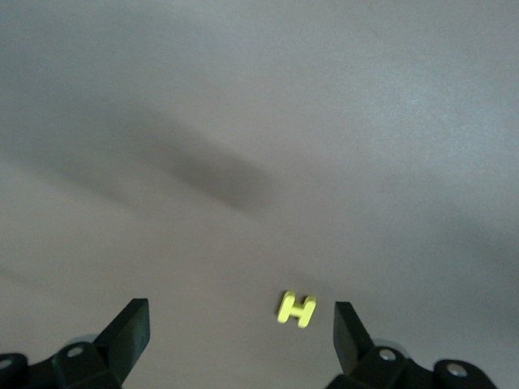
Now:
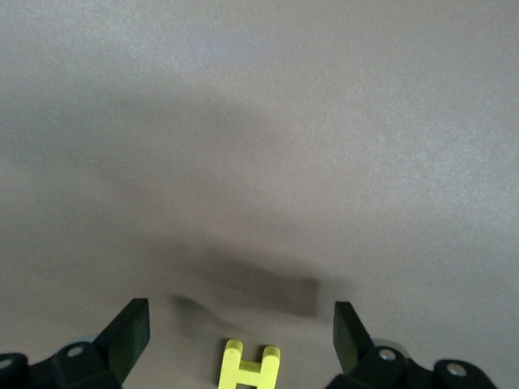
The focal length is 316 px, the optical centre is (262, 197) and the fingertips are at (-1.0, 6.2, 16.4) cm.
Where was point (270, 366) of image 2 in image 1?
[310, 307]
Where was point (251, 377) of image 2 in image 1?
[298, 312]
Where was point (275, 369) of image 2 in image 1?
[312, 308]
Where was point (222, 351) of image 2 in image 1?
[282, 296]
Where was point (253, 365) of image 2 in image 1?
[300, 305]
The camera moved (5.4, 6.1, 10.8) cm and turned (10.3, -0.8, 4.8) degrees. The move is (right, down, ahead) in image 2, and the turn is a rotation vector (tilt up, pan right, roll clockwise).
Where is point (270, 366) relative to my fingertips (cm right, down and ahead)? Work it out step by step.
In image 1: (310, 307)
Lens distortion: small
Without the rotation = (310, 307) rotated by (-10.3, 0.8, -4.8) degrees = (331, 371)
Shift in x = 331 - 270 = 61 px
Pixels from centre = 331 - 262 = 69 px
Depth = (focal length * move right - pixels from centre * move ahead) / shift = (316 * 5.4 - 69 * 10.8) / 61 = (1706.4 - 745.2) / 61 = 961.2 / 61 = 15.8 cm
Right of the camera = (x - centre x) * depth / focal length = (270 - 262) * 15.8 / 316 = 0.4 cm
Down from the camera = (y - centre y) * depth / focal length = (366 - 197) * 15.8 / 316 = 8.5 cm
Offset = (right, down, depth) - fingertips = (0.4, 8.5, 15.8) - (-1.0, 6.2, 16.4) = (1.4, 2.3, -0.6) cm
If I closed now, would that point be between the fingertips? no
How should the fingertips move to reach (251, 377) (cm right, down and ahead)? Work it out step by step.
In image 1: (298, 312)
Lens distortion: small
Without the rotation = (298, 312) rotated by (-10.3, 0.8, -4.8) degrees = (319, 378)
Shift in x = 319 - 251 = 68 px
Pixels from centre = 319 - 262 = 57 px
Depth = (focal length * move right - pixels from centre * move ahead) / shift = (316 * 5.4 - 57 * 10.8) / 68 = (1706.4 - 615.6) / 68 = 1090.8 / 68 = 16.0 cm
Right of the camera = (x - centre x) * depth / focal length = (251 - 262) * 16.0 / 316 = -0.6 cm
Down from the camera = (y - centre y) * depth / focal length = (377 - 197) * 16.0 / 316 = 9.1 cm
Offset = (right, down, depth) - fingertips = (-0.6, 9.1, 16.0) - (-1.0, 6.2, 16.4) = (0.4, 2.9, -0.4) cm
If I closed now, would that point be between the fingertips? no
